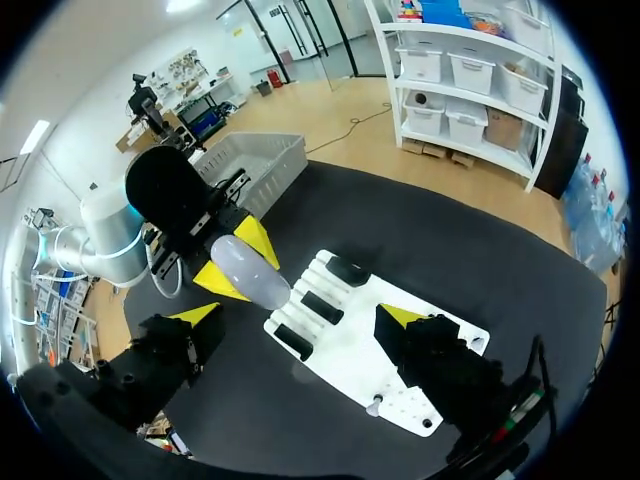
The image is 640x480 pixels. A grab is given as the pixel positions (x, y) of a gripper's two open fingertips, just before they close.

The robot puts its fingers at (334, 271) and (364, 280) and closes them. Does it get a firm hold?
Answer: No

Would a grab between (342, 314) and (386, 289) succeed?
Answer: No

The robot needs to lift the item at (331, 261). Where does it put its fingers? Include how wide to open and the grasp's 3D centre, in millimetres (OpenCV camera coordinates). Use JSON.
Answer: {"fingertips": [[339, 289], [358, 262]], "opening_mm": 48, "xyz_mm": [60, 60, 291]}

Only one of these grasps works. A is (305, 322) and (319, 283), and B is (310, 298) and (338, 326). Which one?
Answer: A

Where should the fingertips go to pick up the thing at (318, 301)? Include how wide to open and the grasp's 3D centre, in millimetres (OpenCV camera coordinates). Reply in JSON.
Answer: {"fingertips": [[316, 323], [334, 298]], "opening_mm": 42, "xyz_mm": [26, 106, 272]}

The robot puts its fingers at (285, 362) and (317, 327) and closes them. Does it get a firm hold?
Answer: Yes

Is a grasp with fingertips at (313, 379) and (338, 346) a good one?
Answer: No

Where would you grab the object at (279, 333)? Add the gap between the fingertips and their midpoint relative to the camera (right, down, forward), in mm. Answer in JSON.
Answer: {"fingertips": [[289, 354], [307, 331]], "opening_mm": 42, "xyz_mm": [-11, 149, 258]}

